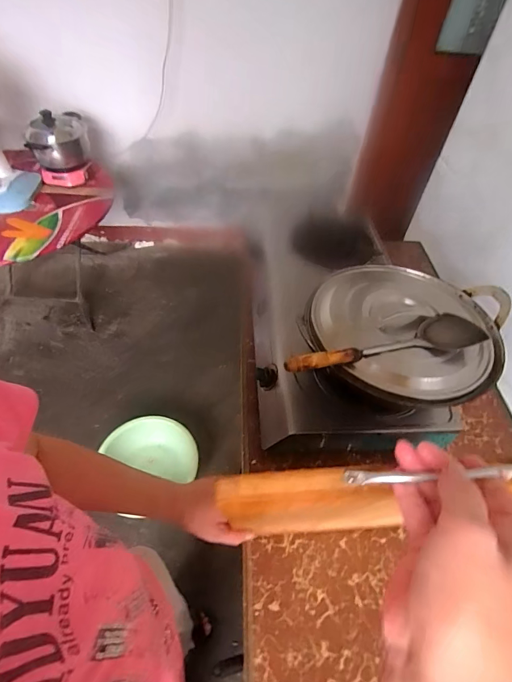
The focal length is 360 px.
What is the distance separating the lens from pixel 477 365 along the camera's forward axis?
0.583 m

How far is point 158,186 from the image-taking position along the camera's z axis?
2.206m

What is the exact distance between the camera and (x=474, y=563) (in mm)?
159

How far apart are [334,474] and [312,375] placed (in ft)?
1.604

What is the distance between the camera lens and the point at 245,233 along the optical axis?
7.264 feet

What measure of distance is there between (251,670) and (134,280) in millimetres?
1961

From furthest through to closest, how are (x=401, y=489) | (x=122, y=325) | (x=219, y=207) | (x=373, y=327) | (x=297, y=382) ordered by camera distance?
(x=219, y=207), (x=122, y=325), (x=297, y=382), (x=373, y=327), (x=401, y=489)

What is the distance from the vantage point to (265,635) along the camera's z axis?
1.833 ft

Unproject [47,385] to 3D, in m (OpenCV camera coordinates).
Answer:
(-0.993, 0.212, 1.722)

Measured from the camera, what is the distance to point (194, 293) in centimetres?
206.7

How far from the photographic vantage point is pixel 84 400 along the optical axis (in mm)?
1678

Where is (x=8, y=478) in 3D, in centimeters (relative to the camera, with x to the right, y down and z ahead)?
(-17.1, 9.5, 25.0)

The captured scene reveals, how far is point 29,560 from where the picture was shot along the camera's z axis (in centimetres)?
23.3

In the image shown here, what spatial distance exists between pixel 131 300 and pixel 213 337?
566 millimetres

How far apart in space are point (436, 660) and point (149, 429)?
4.607 ft

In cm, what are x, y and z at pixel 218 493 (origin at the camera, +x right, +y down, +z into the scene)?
(-2.6, 10.4, 24.8)

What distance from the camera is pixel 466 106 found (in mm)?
1099

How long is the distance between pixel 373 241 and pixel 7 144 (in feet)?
5.731

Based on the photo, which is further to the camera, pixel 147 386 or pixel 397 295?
pixel 147 386

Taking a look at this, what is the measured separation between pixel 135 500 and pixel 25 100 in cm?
189.5

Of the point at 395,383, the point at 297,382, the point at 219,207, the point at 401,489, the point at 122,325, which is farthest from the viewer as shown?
the point at 219,207

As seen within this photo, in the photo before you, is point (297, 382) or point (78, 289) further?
point (78, 289)
